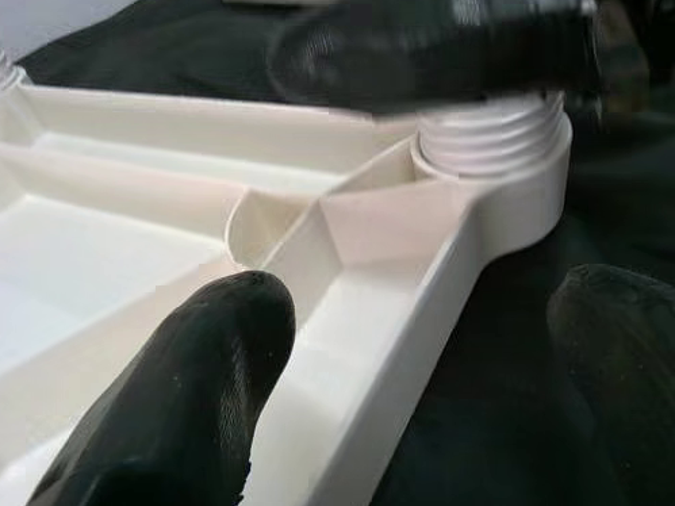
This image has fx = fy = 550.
Judging from the image, how far is the point at 409,153 from the point at 532,115, in cm? Round it. Just the number.
Answer:
5
Does the point at 598,341 sit beyond the 4 cm mark from the camera? Answer yes or no.
Answer:
Yes
How much more remote from the camera is the point at 532,115 than the point at 392,23, in cm? Round it. Just the number.
Answer:
5
Find the distance between the point at 522,3 and the point at 322,325. (in cm) Round it. Just the number.
Answer:
12
distance from camera to the point at 522,3, in cm? Round it. Just the number.
Answer:
11
